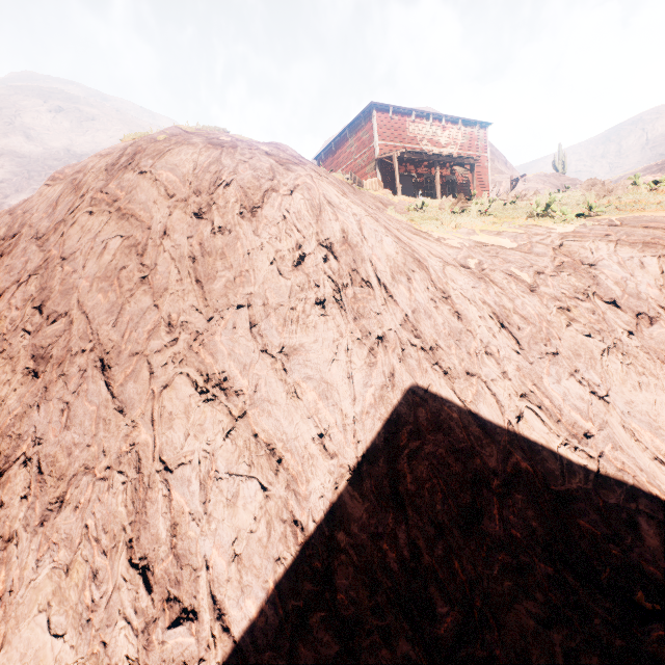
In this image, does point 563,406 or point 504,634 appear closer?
point 504,634

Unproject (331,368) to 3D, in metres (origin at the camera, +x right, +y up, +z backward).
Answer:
(-0.01, -0.46, -4.22)

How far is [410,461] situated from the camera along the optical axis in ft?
12.3

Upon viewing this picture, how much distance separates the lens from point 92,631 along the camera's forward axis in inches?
113

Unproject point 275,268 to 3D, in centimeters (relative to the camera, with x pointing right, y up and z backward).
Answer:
(-79, 89, -465)

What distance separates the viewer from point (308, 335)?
4340mm

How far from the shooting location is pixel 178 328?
432cm

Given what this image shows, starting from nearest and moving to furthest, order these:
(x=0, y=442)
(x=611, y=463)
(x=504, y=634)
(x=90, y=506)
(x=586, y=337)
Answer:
1. (x=504, y=634)
2. (x=90, y=506)
3. (x=0, y=442)
4. (x=611, y=463)
5. (x=586, y=337)

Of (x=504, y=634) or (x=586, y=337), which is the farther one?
(x=586, y=337)

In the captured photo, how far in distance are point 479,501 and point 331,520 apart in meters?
1.62

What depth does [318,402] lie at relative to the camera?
4043 mm

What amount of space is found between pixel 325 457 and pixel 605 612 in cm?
298

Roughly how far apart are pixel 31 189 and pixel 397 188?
3194 inches

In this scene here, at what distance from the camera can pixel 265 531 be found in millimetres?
3344

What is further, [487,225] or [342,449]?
[487,225]

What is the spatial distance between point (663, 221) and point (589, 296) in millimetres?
2639

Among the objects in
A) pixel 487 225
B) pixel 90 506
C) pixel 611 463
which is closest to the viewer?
pixel 90 506

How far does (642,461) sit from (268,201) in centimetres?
613

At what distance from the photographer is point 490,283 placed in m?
5.42

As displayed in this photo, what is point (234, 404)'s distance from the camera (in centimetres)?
389

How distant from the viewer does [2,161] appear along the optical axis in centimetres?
6825

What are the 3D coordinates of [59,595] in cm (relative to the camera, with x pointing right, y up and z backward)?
(-246, -238, -300)

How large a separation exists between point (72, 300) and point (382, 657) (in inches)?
220
